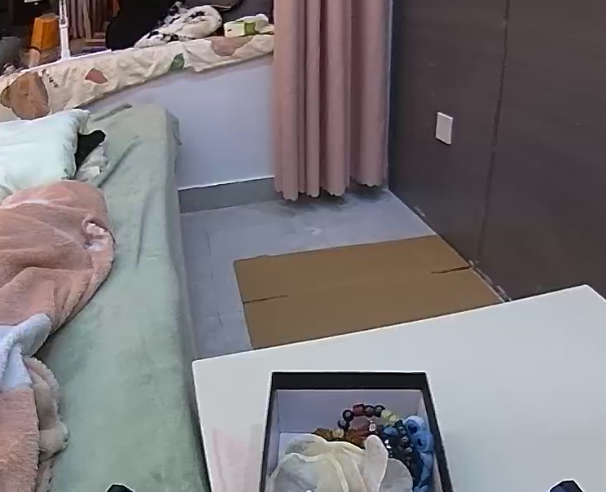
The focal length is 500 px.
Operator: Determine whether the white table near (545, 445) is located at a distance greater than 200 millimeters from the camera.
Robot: Yes.
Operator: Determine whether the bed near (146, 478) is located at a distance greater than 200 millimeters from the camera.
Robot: Yes.
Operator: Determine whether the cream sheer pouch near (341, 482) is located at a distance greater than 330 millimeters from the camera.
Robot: No.
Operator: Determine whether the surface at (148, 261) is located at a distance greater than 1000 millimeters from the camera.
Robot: No.
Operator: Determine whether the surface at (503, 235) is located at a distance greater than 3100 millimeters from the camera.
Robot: No.
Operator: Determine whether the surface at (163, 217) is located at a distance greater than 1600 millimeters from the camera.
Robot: No.
